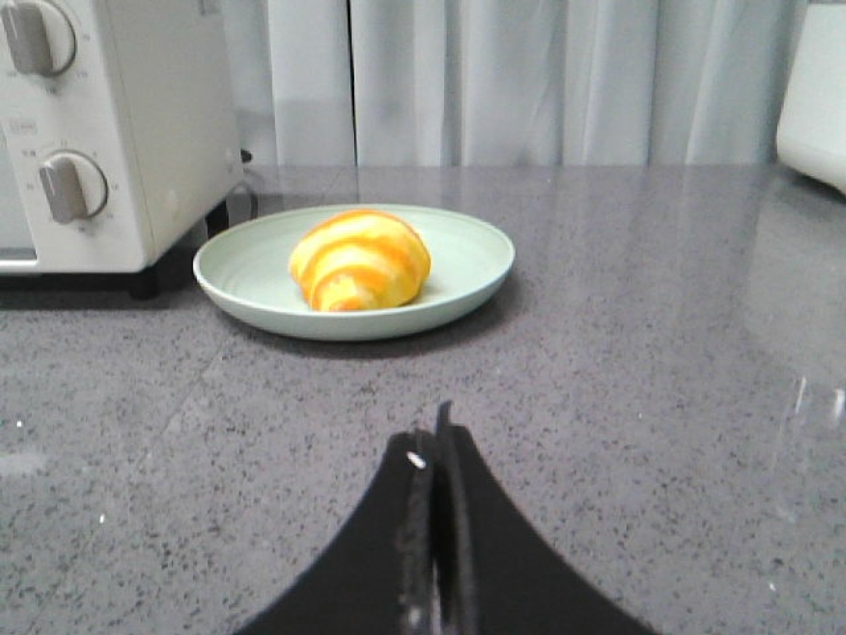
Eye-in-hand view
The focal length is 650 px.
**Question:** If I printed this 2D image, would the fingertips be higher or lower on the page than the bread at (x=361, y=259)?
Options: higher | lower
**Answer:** lower

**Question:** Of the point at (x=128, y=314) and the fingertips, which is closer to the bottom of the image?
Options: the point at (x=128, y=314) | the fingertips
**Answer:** the fingertips

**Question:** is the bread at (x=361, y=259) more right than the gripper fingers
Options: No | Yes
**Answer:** No

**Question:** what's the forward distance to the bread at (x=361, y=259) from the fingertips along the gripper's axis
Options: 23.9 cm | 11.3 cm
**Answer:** 23.9 cm

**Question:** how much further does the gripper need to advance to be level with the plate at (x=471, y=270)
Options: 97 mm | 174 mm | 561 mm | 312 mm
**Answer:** 312 mm

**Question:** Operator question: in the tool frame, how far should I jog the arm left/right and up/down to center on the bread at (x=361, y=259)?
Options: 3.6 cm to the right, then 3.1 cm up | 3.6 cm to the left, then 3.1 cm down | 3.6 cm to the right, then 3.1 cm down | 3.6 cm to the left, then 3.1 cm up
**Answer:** 3.6 cm to the left, then 3.1 cm down

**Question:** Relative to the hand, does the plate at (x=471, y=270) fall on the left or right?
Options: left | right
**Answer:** right

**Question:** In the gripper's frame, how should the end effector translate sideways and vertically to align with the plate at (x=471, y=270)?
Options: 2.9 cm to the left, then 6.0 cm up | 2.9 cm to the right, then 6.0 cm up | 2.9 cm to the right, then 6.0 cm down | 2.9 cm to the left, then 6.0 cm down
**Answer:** 2.9 cm to the right, then 6.0 cm down

